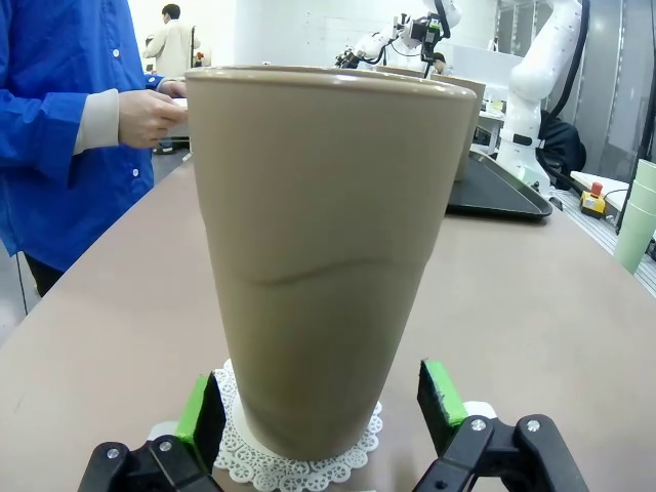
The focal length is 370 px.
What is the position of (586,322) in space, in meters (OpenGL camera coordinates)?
(0.222, -0.061, -0.259)

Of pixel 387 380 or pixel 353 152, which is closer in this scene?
pixel 353 152

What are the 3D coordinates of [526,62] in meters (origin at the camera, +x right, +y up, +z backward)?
(0.529, 0.502, -0.797)

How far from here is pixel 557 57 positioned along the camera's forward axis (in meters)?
0.744

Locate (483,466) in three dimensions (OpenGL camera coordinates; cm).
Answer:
(4.6, -6.4, -9.0)

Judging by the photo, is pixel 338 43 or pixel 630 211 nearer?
pixel 630 211

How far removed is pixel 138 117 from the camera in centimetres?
43.9

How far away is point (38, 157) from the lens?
14.61 inches

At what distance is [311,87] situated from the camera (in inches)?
2.71

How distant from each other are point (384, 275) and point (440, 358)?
15.1cm

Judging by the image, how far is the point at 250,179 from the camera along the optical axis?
0.275ft

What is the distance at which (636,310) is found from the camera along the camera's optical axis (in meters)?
0.274

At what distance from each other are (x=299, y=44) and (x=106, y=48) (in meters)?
4.476

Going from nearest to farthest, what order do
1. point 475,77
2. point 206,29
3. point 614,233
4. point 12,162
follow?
1. point 12,162
2. point 614,233
3. point 475,77
4. point 206,29

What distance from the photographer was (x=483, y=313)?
0.881ft

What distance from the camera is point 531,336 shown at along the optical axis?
0.245 m

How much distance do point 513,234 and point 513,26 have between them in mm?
4942

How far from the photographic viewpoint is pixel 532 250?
37.0 cm

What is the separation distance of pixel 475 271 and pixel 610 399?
0.171 metres

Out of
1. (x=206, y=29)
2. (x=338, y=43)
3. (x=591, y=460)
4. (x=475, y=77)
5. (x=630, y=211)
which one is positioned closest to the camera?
(x=591, y=460)

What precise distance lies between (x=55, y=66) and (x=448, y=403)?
581 mm

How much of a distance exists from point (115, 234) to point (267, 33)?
15.702 feet

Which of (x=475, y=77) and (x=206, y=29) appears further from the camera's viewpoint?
(x=206, y=29)
